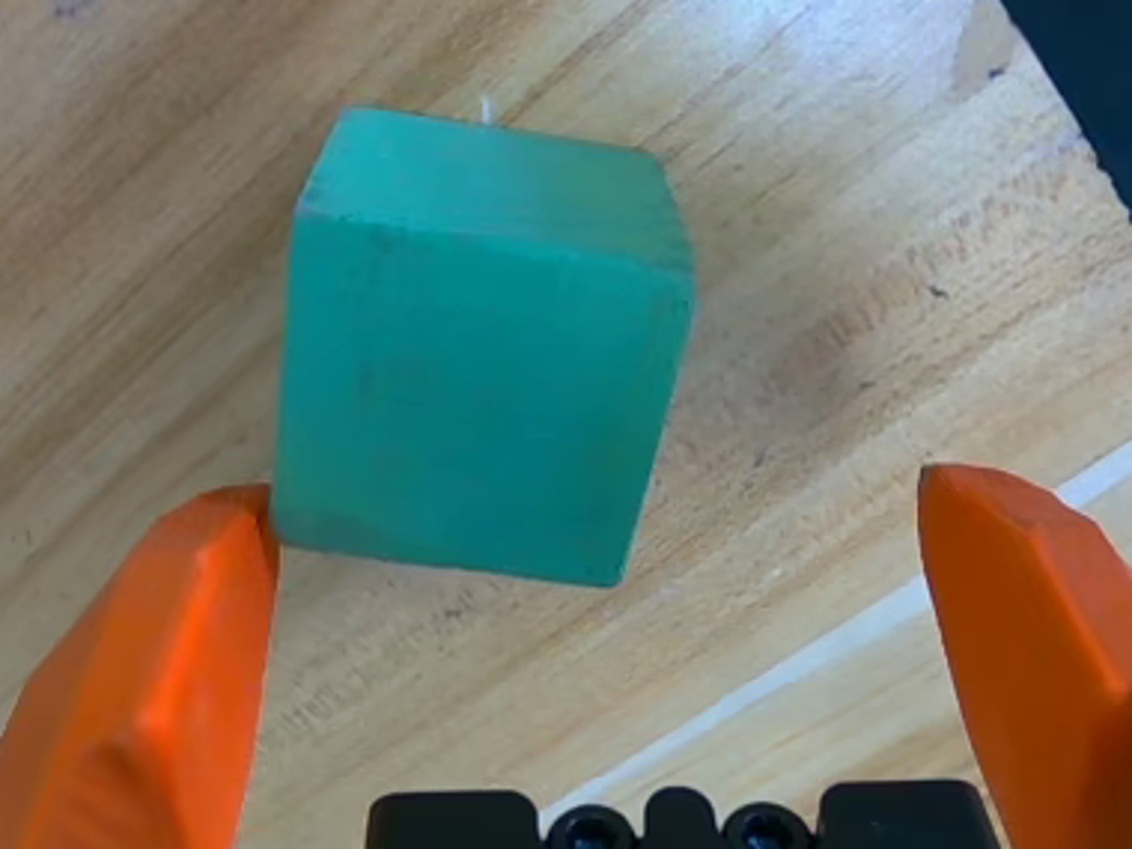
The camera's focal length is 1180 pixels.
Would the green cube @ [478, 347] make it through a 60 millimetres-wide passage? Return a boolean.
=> true
